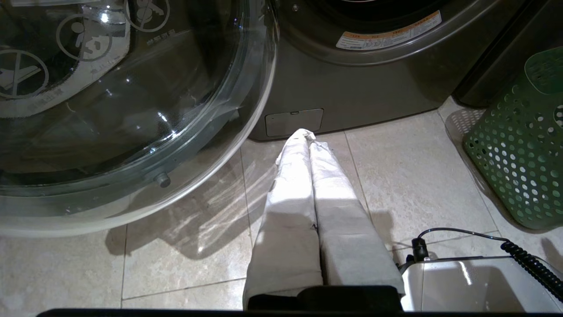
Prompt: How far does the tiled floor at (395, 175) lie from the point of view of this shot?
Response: 85.4 centimeters

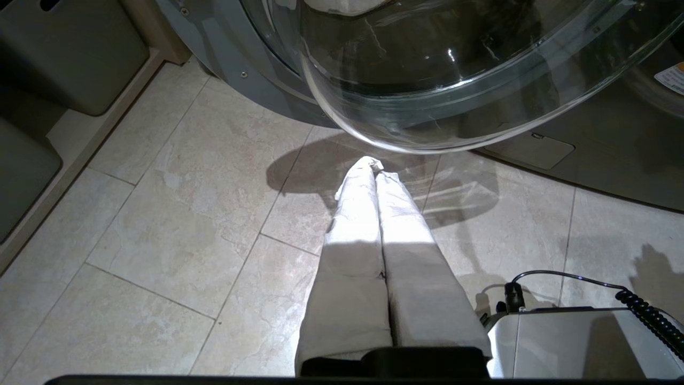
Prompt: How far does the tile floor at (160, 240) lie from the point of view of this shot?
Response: 79.6 centimeters

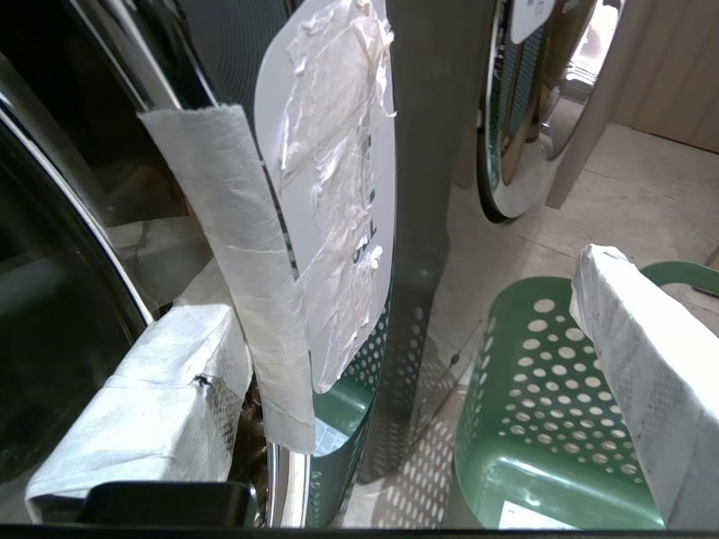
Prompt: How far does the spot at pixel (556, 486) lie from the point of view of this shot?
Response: 61.2 centimeters

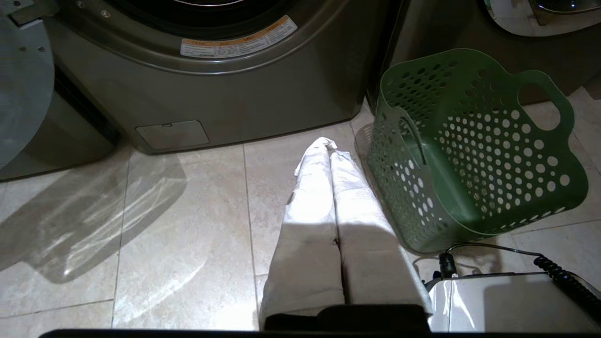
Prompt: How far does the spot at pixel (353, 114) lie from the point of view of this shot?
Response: 91.6 centimeters

